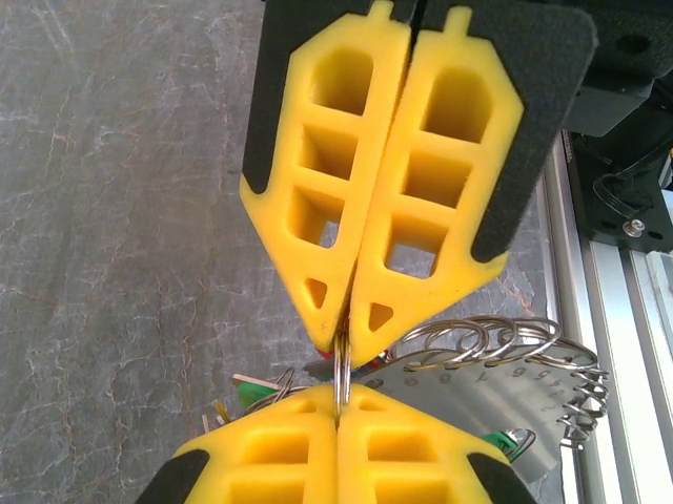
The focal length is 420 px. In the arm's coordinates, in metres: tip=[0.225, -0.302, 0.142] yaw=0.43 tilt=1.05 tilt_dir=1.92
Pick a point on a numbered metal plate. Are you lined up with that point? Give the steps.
Numbered metal plate: at (494, 392)
Where the gripper would land, going straight down: (336, 405)
Gap right in the picture ≈ 0.053 m
Gap up in the picture ≈ 0.012 m
Picture right, in the arm's axes = (cos(yaw), sin(yaw)) = (cos(0.43), sin(0.43)) = (0.909, 0.417)
Picture up, in the arm's axes = (-sin(yaw), cos(yaw)) = (-0.417, 0.909)
Move = gap right × picture right + gap up × picture up = 0.053 × (0.909, 0.417) + 0.012 × (-0.417, 0.909) = (0.043, 0.033) m
Target = tip + move = (0.225, -0.302) + (0.043, 0.033) = (0.268, -0.269) m
Length of the move = √(0.043² + 0.033²) = 0.054 m
Lined up (within 0.02 m)? 0.054 ≥ 0.02, so no
